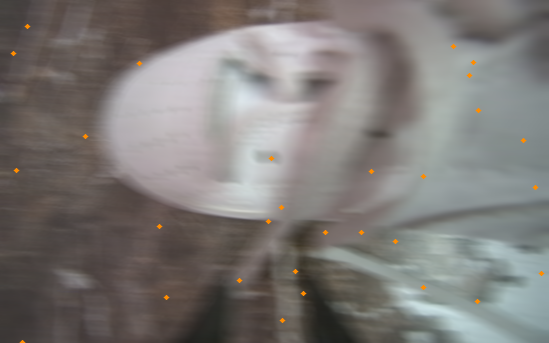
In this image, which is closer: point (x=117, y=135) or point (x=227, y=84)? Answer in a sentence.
Point (x=227, y=84) is nearer the lens.

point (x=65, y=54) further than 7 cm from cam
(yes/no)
yes

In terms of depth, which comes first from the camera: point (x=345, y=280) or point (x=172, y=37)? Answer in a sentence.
Point (x=345, y=280) is nearer the lens.

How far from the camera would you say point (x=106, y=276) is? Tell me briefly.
Depth: 14.5 cm.

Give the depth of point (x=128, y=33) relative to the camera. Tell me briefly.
Maybe 15.4 cm.

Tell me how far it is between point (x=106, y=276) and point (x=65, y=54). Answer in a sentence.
My estimate is 17.6 cm.

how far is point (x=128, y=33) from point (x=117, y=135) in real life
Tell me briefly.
12.0 cm

